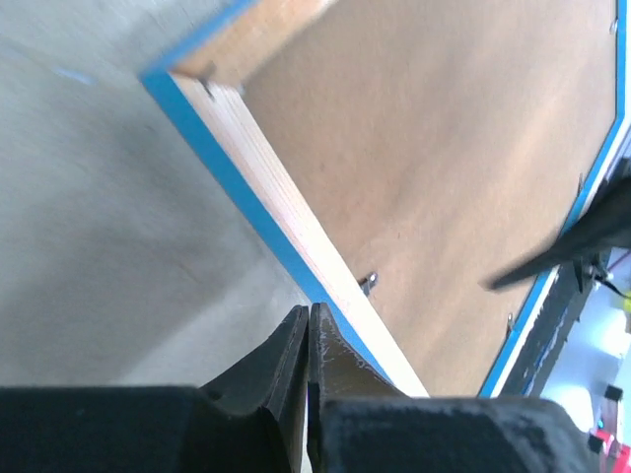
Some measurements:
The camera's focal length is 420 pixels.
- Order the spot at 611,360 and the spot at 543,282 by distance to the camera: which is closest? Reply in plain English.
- The spot at 543,282.
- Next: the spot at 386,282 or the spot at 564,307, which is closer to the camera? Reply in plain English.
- Should be the spot at 386,282.
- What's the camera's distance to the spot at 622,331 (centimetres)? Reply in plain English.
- Somewhere near 82.0cm.
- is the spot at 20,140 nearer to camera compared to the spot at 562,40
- yes
